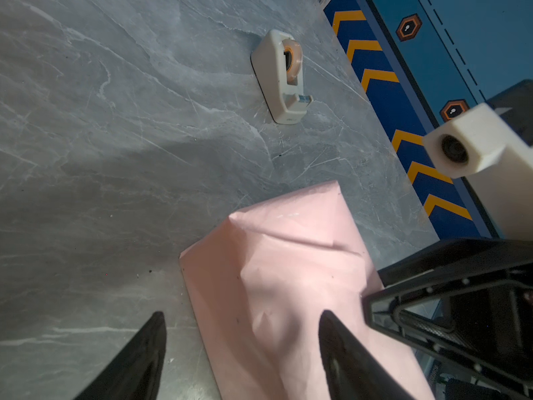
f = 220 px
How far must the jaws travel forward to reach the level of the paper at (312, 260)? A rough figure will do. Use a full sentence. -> The paper at (312, 260) lies ahead of the gripper tips, along the gripper axis, by 3 cm.
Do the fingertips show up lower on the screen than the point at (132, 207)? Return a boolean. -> True.
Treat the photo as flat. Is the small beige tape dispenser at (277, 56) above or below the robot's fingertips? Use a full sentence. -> The small beige tape dispenser at (277, 56) appears above the robot's fingertips in the photo.
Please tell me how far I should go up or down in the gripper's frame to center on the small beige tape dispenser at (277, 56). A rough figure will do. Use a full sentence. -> For the arm to point straight at the small beige tape dispenser at (277, 56), its up/down shift in the gripper's frame is 11 cm up.
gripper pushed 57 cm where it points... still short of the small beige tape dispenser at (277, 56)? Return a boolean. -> false
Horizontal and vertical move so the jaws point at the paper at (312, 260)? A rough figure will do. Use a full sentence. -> Centering the claw on the paper at (312, 260) means moving it 4 cm right and 0 cm up.
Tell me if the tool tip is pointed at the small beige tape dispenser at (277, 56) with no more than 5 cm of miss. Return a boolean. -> false
